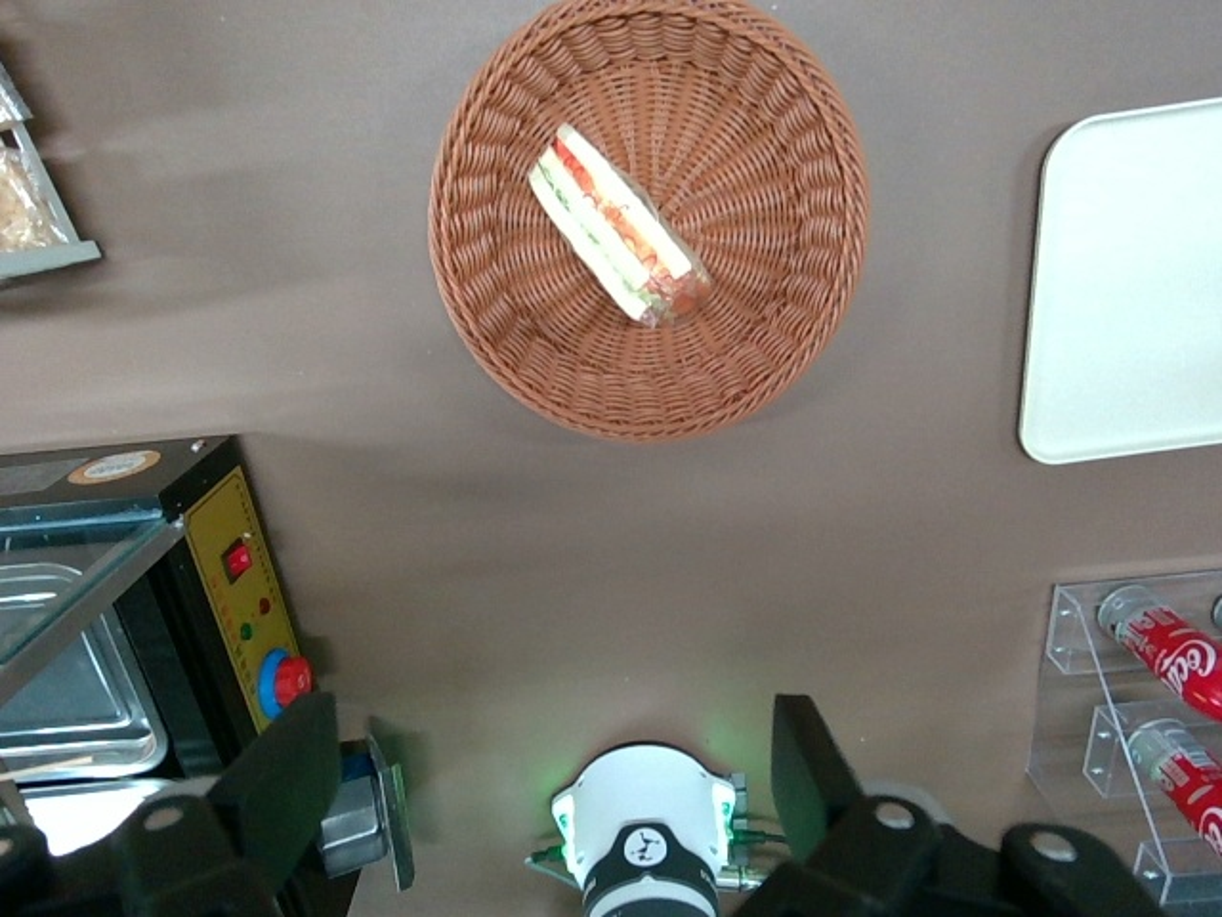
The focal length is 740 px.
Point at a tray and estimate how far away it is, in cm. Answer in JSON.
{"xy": [1129, 289], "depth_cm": 56.4}
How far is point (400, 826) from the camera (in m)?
0.702
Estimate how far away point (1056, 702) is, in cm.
72.3
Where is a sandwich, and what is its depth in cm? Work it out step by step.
Pixel: (615, 218)
Edge pixels: (576, 255), (646, 199)
Apparent size = sqrt((646 - 576)^2 + (255 - 199)^2) = 90 px
Actual size ≈ 5.5 cm
Distance = focal length * actual size / apparent size = 740 * 5.5 / 90 = 45.2 cm
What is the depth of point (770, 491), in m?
0.630
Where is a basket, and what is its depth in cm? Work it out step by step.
Pixel: (764, 289)
Edge pixels: (428, 220), (867, 220)
Apparent size = 867 - 428 = 439 px
Actual size ≈ 29.2 cm
Distance = focal length * actual size / apparent size = 740 * 29.2 / 439 = 49.2 cm
